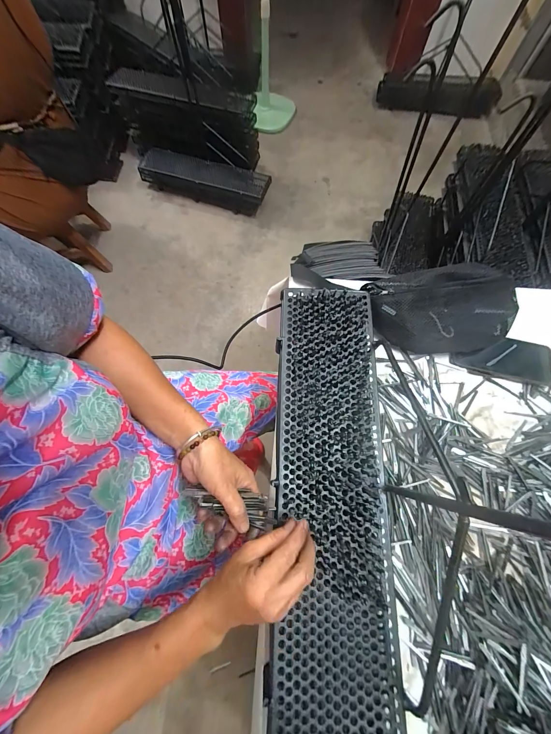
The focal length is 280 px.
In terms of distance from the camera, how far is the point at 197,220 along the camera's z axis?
1.387 metres

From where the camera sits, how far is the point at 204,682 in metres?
0.814

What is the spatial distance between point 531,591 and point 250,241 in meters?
1.418

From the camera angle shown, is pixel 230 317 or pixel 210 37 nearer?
pixel 230 317

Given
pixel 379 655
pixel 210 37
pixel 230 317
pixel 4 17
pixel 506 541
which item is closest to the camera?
pixel 379 655

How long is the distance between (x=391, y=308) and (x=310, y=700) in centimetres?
52.7

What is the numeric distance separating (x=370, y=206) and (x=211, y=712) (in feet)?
6.536

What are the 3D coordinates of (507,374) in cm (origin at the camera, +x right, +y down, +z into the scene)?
(41.4, 1.3, 50.3)

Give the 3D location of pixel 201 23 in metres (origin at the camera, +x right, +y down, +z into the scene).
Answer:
(-0.335, -1.560, 1.280)

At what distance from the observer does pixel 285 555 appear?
11.36 inches

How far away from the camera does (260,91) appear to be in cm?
167.6

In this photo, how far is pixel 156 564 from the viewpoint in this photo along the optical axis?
1.216ft

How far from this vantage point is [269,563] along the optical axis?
0.935 ft

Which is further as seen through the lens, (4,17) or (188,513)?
(4,17)

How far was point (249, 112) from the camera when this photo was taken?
121.8cm

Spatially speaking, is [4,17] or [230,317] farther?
[230,317]

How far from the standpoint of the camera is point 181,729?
0.789m

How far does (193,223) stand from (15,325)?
1.369 m

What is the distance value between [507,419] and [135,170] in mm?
1699

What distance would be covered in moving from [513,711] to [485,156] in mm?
1342

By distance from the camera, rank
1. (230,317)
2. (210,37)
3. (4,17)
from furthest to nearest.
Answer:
(210,37) > (230,317) > (4,17)

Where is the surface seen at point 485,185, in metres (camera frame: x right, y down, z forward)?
(0.593, -0.512, 0.794)

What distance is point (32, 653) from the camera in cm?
21.2
